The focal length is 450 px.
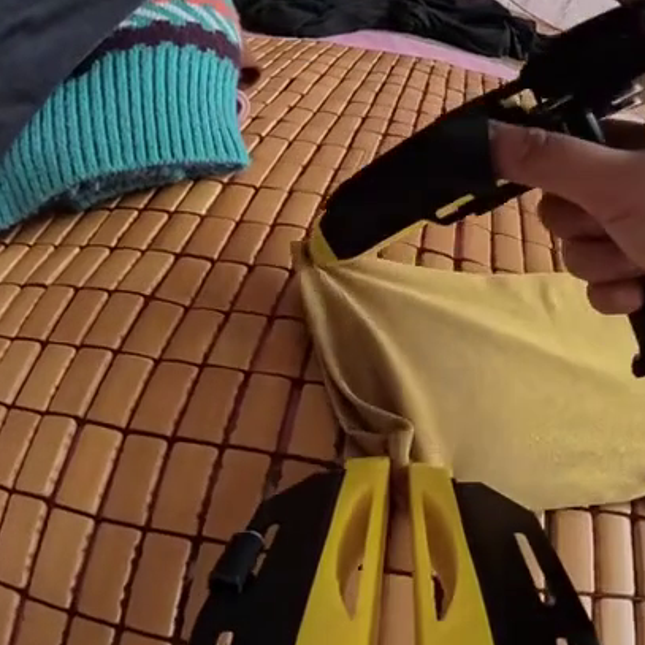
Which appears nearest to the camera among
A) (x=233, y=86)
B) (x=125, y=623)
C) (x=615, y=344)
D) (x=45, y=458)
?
(x=125, y=623)

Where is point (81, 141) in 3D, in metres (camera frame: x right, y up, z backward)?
(-0.157, 0.125, -0.270)

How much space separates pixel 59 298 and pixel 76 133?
0.110 m

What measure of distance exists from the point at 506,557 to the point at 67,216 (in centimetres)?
35.3

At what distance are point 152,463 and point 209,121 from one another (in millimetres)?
243

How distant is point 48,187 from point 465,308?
0.890ft

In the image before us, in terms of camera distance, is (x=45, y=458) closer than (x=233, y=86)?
Yes

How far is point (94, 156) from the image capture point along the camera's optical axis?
272mm

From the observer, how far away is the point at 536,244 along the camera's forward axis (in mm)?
307

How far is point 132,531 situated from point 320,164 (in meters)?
0.292

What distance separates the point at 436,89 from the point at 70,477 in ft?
1.800

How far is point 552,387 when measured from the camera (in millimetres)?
205

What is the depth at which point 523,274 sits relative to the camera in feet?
0.855

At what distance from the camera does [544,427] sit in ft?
0.627

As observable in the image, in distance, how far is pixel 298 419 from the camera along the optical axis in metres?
0.199

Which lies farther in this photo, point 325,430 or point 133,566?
point 325,430

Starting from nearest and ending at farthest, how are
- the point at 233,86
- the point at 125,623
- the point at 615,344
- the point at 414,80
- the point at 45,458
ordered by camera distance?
the point at 125,623, the point at 45,458, the point at 615,344, the point at 233,86, the point at 414,80

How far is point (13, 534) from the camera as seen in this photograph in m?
0.159

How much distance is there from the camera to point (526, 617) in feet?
0.196

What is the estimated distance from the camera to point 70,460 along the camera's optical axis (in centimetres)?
18.3

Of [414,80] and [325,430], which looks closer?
[325,430]

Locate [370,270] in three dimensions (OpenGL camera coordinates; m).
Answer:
(0.025, 0.029, -0.245)

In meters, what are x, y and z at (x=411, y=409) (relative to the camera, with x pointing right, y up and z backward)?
(0.039, -0.038, -0.192)
